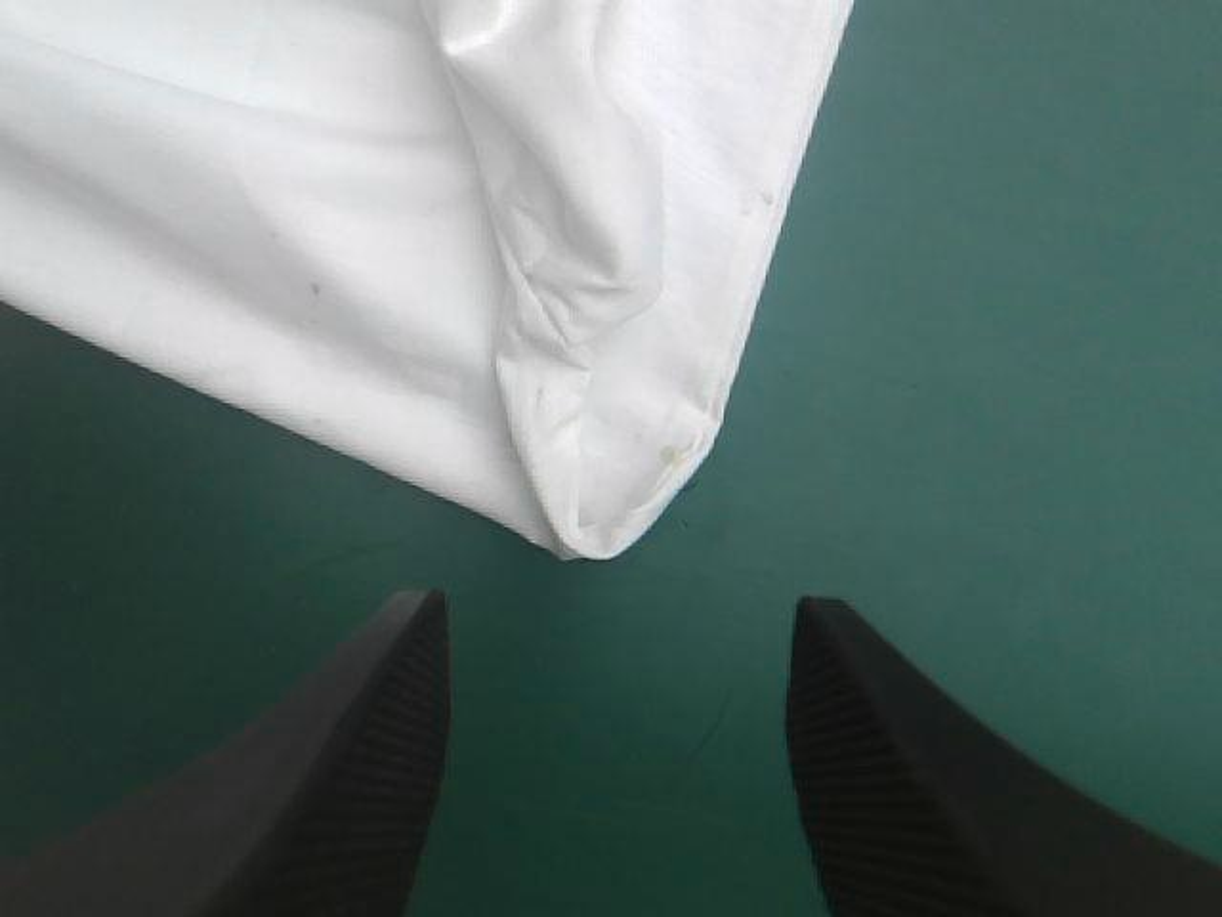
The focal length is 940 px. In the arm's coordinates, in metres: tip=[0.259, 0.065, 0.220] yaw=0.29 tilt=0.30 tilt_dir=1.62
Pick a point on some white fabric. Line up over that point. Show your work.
White fabric: pixel (455, 237)
Going straight down, the gripper lands at: (577, 495)
Offset right in the picture ≈ -0.034 m
Offset up in the picture ≈ 0.069 m
Picture right, in the arm's axes = (cos(yaw), sin(yaw)) = (cos(0.29), sin(0.29)) = (0.958, 0.286)
Picture up, in the arm's axes = (-sin(yaw), cos(yaw)) = (-0.286, 0.958)
Move = offset right * picture right + offset up * picture up = -0.034 * (0.958, 0.286) + 0.069 * (-0.286, 0.958) = (-0.052, 0.056) m
Goal = tip + move = (0.259, 0.065) + (-0.052, 0.056) = (0.207, 0.121) m
Length of the move = sqrt((-0.052)^2 + 0.056^2) = 0.076 m
Already lined up (within 0.02 m)? 0.076 >= 0.02, so no
